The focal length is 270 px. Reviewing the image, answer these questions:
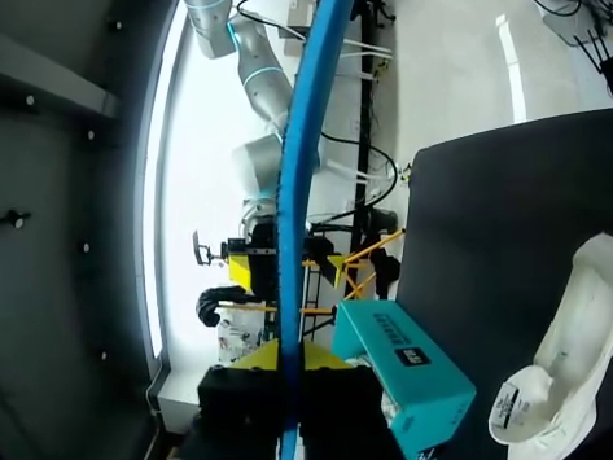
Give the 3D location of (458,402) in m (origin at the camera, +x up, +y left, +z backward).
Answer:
(-0.267, -0.245, -0.317)

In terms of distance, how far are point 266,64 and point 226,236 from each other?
9.117ft

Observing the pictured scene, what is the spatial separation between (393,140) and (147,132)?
8.448ft

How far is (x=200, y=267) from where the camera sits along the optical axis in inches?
123.06

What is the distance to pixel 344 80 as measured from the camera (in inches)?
118.48

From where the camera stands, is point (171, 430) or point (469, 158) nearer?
point (469, 158)

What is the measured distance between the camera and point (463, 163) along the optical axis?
17.57 inches

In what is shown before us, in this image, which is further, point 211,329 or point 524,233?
point 211,329

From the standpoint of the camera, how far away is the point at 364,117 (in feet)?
10.257

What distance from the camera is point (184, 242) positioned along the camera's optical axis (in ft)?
10.049

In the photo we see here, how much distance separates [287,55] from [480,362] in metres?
3.523

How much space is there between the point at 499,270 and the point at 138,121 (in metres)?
3.311

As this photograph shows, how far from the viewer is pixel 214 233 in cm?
306.8

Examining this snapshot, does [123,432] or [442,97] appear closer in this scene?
[442,97]

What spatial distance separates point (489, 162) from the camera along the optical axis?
37.3 centimetres

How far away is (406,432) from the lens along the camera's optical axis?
12.19 inches

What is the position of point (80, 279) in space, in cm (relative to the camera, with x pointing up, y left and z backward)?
(-54.6, 260.2, -232.4)

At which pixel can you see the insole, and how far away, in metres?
(296, 198), 0.087 metres
